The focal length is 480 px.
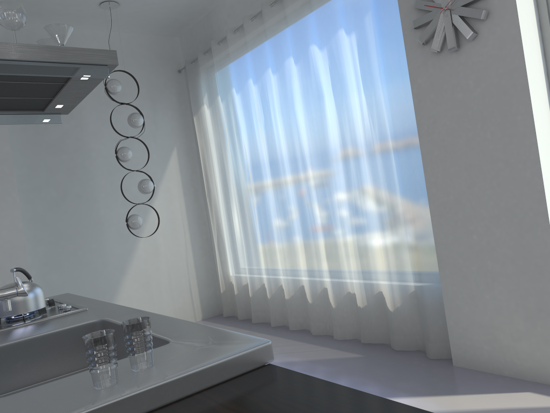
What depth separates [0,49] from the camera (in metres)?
1.97

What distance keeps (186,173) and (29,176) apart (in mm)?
1744

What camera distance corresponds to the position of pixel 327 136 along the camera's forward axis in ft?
13.3

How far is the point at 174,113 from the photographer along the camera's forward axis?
19.2 ft

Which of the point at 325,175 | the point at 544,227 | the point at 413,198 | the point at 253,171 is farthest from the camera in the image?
the point at 253,171

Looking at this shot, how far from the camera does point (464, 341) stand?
10.3ft

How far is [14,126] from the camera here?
4782mm

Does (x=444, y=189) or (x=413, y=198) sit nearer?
(x=444, y=189)

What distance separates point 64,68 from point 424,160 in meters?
2.24

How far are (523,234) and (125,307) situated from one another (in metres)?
2.20

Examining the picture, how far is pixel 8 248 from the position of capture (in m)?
3.90

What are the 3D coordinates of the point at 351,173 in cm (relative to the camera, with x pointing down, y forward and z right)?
(-27, 384, 62)

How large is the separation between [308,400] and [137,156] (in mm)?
4925

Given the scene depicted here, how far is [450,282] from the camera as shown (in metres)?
3.16

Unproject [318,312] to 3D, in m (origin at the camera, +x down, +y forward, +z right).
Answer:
(0.97, 4.37, 0.40)

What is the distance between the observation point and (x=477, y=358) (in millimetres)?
3073

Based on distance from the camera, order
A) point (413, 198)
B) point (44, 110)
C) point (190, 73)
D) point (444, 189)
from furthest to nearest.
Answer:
point (190, 73) → point (413, 198) → point (444, 189) → point (44, 110)

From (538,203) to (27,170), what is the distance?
4535 mm

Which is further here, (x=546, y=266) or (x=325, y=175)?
(x=325, y=175)

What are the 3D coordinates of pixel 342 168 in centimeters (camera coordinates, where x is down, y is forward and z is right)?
(-31, 386, 55)

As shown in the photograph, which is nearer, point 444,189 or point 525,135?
point 525,135

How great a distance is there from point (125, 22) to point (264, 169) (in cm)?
231

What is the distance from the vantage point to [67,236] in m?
4.98
